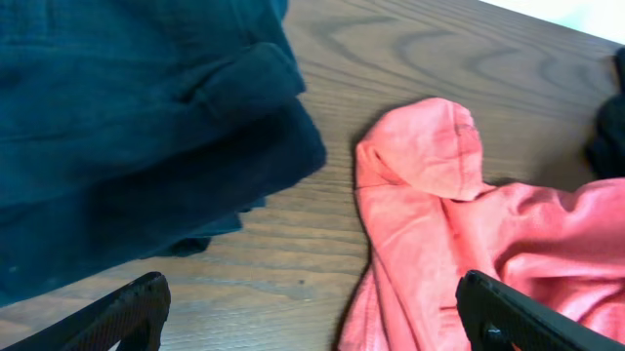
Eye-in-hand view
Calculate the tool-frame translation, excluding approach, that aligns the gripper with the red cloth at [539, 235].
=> 9.3 inches to the right, then 5.1 inches down
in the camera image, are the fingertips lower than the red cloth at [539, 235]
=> yes
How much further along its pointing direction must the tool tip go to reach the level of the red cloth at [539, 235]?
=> 7.8 inches
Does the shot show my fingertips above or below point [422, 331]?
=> above
